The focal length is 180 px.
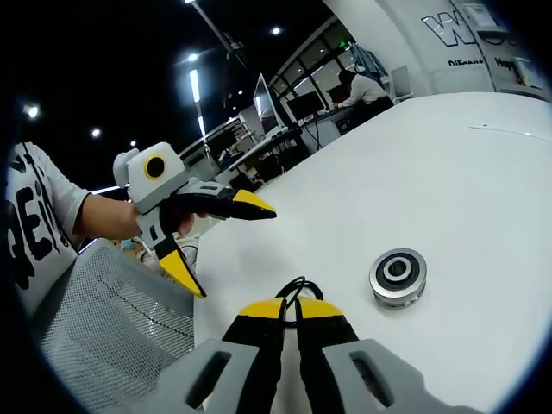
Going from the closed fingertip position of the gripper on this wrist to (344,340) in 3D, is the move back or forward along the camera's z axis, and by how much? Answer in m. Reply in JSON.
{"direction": "back", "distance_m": 0.067}

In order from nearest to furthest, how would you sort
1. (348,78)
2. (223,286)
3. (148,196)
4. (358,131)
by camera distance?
(148,196), (223,286), (358,131), (348,78)

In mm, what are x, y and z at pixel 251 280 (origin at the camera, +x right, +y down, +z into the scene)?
(-39, 82, 207)

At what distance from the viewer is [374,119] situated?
0.586 metres

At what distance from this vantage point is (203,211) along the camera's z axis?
0.674 ft

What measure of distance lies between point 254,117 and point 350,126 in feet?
12.095

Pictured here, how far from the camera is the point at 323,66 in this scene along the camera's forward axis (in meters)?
2.829

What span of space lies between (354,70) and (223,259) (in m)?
2.338

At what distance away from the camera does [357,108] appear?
5.209ft

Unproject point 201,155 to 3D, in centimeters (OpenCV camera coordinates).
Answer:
(-230.8, -158.1, 455.5)

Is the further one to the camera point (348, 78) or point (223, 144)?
point (223, 144)

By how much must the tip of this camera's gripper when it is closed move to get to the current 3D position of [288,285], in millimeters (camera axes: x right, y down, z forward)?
(0, 8, 41)

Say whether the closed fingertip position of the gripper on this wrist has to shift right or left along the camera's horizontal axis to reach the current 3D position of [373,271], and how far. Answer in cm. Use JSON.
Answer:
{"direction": "right", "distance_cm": 5.8}

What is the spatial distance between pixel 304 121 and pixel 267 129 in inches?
71.95

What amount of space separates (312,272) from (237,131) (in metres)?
5.167

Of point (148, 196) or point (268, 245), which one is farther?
point (268, 245)

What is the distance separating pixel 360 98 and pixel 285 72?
10.577 feet

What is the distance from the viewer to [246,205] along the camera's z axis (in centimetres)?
18.5

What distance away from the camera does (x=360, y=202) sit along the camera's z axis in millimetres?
222

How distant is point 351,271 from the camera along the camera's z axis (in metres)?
0.145

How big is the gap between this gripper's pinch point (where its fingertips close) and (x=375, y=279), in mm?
63

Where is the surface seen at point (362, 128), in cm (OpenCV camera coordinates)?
(27.1, -28.9, 54.6)

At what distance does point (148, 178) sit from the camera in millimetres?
158

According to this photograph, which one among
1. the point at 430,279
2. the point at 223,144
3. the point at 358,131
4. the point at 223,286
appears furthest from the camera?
the point at 223,144

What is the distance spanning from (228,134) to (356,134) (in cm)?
326.2

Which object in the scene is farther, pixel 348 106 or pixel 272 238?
pixel 348 106

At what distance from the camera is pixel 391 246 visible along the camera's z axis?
140 millimetres
